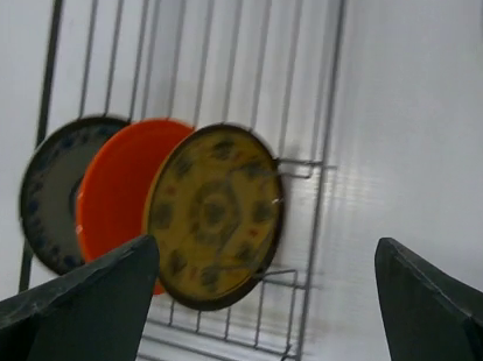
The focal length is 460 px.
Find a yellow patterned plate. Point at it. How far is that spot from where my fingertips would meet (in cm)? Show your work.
Where the fingertips would meet: at (264, 247), depth ≈ 14.9 cm
Yellow patterned plate: at (216, 198), depth ≈ 37.1 cm
Forward = object depth − fingertip depth = 37.1 − 14.9 = 22.2 cm
Right of the fingertips ≈ -4.7 cm
Down from the fingertips ≈ -1.1 cm
Distance = √(forward² + right² + down²) = √(22.2² + (-4.7)² + (-1.1)²) = 22.7 cm
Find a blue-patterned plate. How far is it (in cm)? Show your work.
Pixel: (57, 165)
Opposite edges: (39, 260), (86, 117)
Size in pixels = √((86 − 39)² + (260 − 117)²) = 151 px
Real size ≈ 12.3 cm
Distance = focal length × real size ÷ size in pixels = 460 × 12.3 ÷ 151 = 37.5 cm
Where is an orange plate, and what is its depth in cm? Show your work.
Pixel: (117, 181)
Opposite edges: (85, 259), (156, 118)
Size in pixels = √((156 − 85)² + (259 − 118)²) = 158 px
Real size ≈ 12.0 cm
Distance = focal length × real size ÷ size in pixels = 460 × 12.0 ÷ 158 = 34.9 cm
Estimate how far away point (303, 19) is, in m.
0.424
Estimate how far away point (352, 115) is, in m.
0.409
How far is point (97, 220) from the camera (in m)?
0.342
